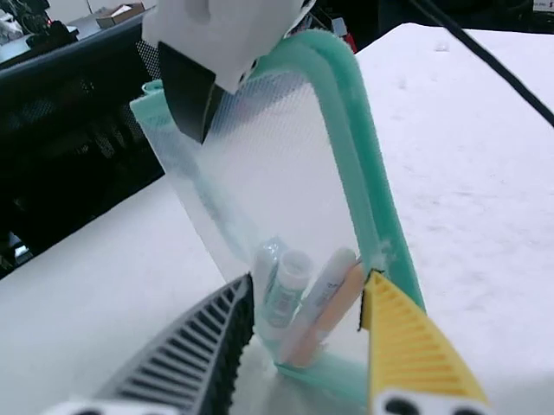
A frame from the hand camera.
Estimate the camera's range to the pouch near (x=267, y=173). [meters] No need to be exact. Close to 0.19 m.
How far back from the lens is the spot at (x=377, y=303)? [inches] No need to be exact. About 5 in.
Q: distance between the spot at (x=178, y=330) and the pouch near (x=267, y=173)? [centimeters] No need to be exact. They're about 11 cm apart.
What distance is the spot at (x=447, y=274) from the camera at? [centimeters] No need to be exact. The spot at (x=447, y=274) sits about 32 cm away.
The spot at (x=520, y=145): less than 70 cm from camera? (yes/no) Yes
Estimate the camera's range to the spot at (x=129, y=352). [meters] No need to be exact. Roughly 0.35 m from the viewpoint.
